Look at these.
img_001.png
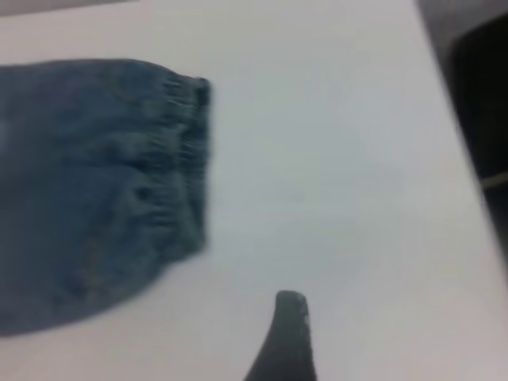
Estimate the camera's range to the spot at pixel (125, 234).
About 0.516 m.
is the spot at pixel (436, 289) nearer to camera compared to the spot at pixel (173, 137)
yep
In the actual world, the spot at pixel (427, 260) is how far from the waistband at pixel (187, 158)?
It's about 0.275 m.
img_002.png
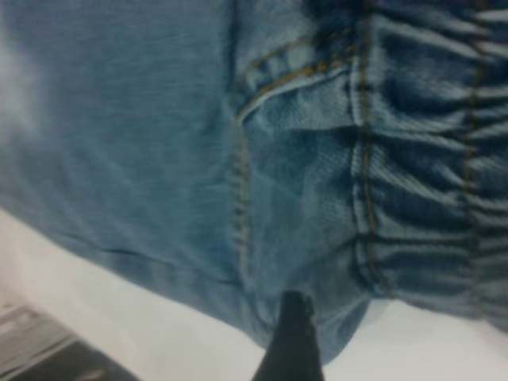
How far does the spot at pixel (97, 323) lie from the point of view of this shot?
It's roughly 0.357 m from the lens.
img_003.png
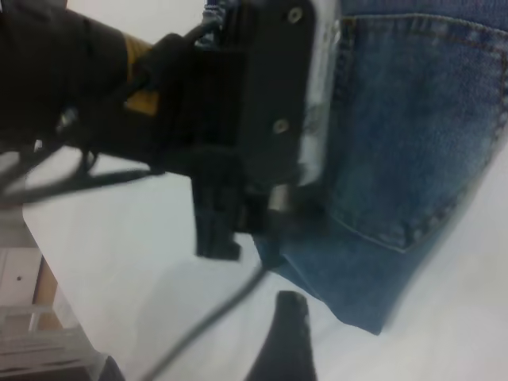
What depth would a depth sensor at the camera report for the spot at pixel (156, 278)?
The spot at pixel (156, 278) sits about 0.519 m away.
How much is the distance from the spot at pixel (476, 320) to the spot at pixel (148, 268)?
~0.356 m
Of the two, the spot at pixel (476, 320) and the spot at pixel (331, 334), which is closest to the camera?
The spot at pixel (476, 320) is nearer the lens.
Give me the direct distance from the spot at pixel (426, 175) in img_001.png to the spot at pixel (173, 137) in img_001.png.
They're about 0.280 m apart.
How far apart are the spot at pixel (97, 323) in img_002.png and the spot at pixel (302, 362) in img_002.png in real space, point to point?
Estimated: 0.300 m.
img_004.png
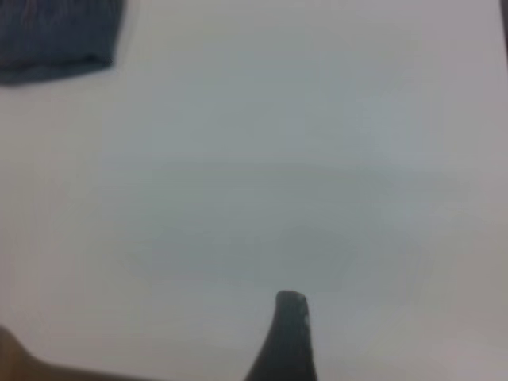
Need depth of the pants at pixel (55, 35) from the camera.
The pants at pixel (55, 35) sits about 0.563 m away.
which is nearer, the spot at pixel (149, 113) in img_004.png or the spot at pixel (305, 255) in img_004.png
That's the spot at pixel (305, 255) in img_004.png.
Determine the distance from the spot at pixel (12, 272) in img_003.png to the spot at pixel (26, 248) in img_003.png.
Looks like 0.154 m.
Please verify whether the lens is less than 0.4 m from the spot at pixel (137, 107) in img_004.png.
nope
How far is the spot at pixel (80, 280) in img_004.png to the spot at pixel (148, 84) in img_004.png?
0.225 m
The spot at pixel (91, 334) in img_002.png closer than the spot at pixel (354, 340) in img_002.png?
nope
